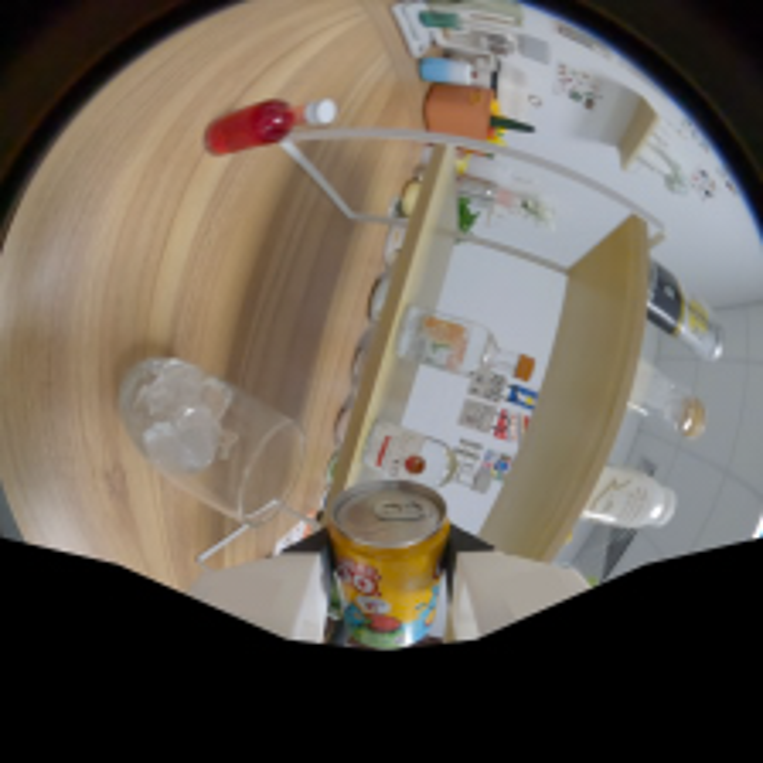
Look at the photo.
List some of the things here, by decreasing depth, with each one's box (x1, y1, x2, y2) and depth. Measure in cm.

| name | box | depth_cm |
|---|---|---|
| green plant | [460, 198, 480, 232] | 119.7 |
| green plant | [521, 198, 555, 228] | 107.5 |
| clear glass bottle | [456, 174, 521, 211] | 53.9 |
| clear glass bottle | [361, 419, 456, 487] | 20.7 |
| clear glass bottle | [399, 307, 535, 382] | 18.6 |
| glass with ice | [119, 358, 303, 525] | 11.9 |

